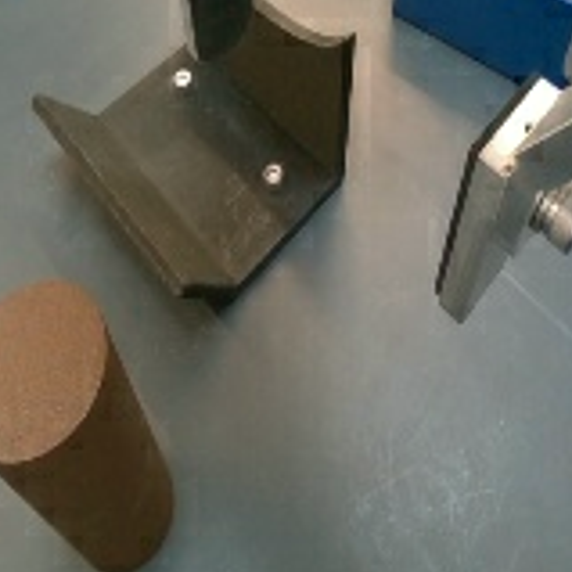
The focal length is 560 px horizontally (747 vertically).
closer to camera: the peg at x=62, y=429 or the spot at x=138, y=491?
peg at x=62, y=429
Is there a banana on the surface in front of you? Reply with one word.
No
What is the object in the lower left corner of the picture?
It is a brown cylinder.
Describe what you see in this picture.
A brown cylinder and a dark angled bracket fastened with two screws are on a grey surface, with a metal gripper-like part at the right and something blue in the top right corner.
